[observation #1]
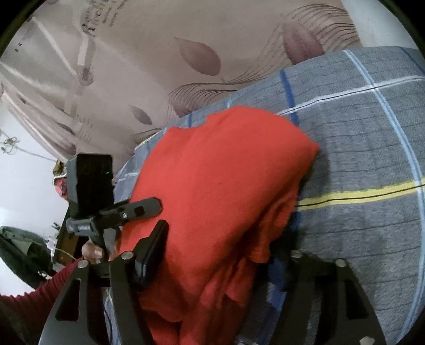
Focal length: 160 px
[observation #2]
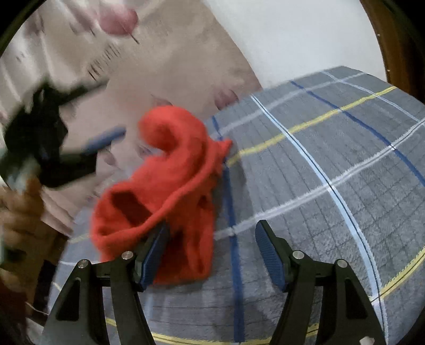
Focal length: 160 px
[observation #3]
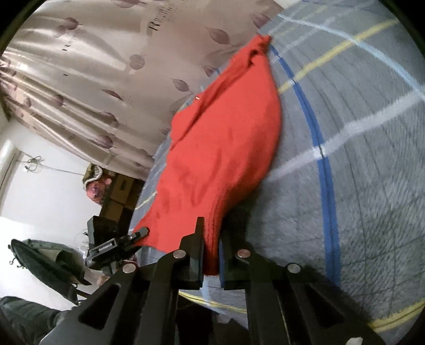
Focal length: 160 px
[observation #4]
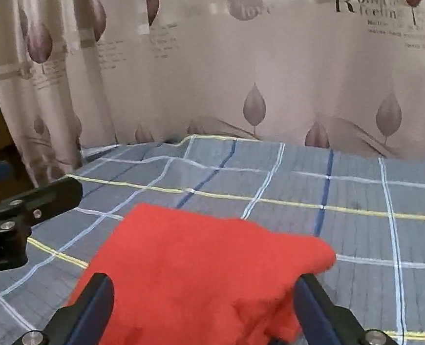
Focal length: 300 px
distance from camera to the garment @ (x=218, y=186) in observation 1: 9.7 cm
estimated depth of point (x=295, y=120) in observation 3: 11.9 cm
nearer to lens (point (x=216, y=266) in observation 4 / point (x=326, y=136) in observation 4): point (x=216, y=266) in observation 4
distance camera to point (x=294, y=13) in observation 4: 50.5 cm
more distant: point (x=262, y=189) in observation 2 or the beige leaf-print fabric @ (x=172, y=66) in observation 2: the beige leaf-print fabric @ (x=172, y=66) in observation 2
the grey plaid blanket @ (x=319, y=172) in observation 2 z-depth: 13.9 cm
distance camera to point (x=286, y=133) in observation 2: 21.0 cm
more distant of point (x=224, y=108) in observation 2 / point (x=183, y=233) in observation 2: point (x=224, y=108) in observation 2
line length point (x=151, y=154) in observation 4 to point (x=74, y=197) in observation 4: 52.5 cm
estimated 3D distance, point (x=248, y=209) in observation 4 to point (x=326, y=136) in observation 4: 27.1 cm
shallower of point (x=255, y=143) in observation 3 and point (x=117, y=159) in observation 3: point (x=255, y=143) in observation 3
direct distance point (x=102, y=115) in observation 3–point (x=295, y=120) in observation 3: 99.4 cm
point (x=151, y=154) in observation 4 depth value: 68.9 cm
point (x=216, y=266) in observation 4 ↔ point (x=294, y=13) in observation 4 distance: 49.8 cm
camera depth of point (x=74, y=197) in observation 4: 17.0 cm
